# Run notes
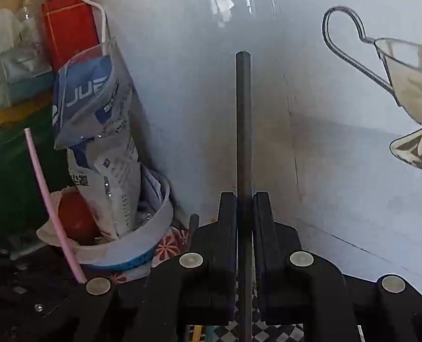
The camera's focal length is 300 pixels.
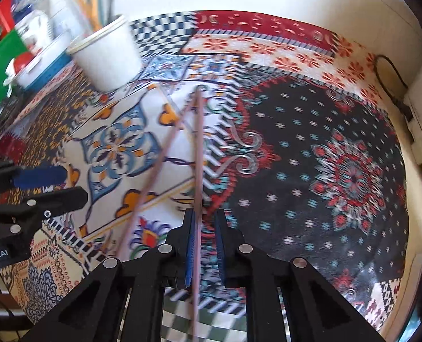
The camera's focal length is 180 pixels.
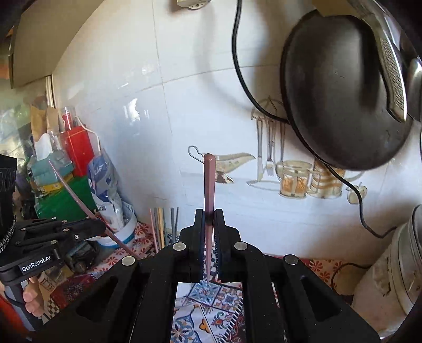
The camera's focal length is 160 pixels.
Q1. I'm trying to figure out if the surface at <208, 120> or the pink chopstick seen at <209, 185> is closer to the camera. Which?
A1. the pink chopstick seen at <209, 185>

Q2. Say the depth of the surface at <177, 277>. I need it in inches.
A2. 2.6 inches

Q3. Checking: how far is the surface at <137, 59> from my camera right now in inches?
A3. 10.6 inches

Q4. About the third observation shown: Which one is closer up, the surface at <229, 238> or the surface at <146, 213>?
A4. the surface at <229, 238>

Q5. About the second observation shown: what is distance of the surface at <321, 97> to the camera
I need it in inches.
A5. 6.6 inches

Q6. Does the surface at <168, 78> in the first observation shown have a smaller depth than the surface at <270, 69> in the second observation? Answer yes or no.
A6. no

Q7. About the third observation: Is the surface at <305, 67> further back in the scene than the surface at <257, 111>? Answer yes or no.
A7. no

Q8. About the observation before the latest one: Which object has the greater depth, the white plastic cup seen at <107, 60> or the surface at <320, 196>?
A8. the white plastic cup seen at <107, 60>

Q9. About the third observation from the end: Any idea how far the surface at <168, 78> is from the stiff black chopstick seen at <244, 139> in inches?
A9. 7.9 inches

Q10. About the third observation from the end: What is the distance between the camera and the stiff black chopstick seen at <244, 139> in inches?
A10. 4.9 inches

